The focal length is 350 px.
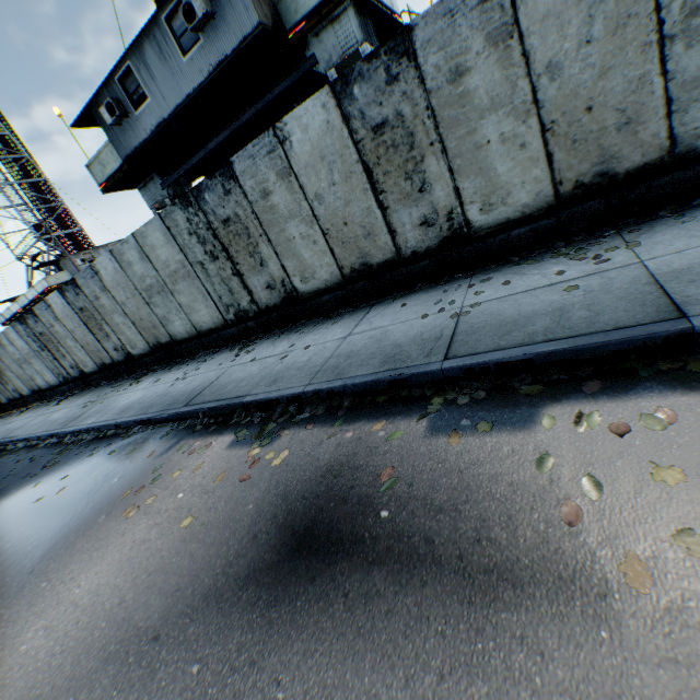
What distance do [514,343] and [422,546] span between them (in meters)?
2.05

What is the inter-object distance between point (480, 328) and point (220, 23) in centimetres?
1031

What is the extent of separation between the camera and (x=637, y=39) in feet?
12.8

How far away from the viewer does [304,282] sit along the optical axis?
24.0 ft

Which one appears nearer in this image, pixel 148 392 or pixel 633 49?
pixel 633 49

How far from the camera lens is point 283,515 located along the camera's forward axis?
294 centimetres

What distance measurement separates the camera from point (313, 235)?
6.68 metres

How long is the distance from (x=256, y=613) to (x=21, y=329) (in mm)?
17012

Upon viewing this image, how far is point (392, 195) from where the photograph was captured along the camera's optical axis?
18.9ft

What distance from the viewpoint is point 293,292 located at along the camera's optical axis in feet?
24.8

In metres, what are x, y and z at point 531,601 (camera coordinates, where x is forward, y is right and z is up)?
(1.68, 0.87, -1.20)

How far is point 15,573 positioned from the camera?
4047 mm

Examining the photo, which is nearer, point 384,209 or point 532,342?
point 532,342

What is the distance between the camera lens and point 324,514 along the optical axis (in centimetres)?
275

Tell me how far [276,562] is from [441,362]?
2.32 meters

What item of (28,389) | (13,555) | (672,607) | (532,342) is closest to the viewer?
(672,607)

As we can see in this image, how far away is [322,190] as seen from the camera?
617 cm

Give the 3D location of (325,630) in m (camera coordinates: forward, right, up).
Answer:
(1.97, -0.14, -1.58)

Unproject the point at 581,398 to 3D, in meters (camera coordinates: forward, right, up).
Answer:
(2.64, 1.75, -0.37)

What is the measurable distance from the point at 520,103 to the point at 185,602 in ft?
21.1

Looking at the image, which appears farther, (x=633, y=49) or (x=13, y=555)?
(x=13, y=555)

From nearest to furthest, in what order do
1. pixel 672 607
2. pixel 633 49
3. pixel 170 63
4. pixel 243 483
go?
pixel 672 607
pixel 243 483
pixel 633 49
pixel 170 63

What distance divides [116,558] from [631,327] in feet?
16.8
